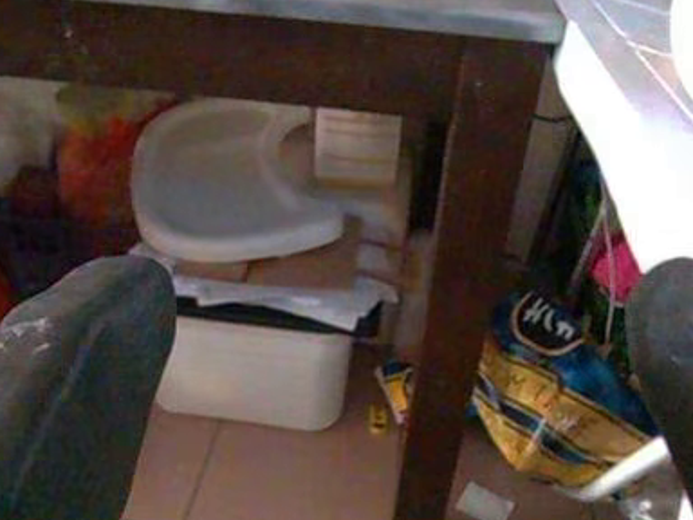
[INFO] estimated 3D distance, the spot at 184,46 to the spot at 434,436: 464 mm
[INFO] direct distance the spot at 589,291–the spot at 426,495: 374 mm
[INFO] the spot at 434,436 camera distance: 774 mm
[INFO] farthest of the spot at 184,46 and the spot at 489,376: the spot at 489,376
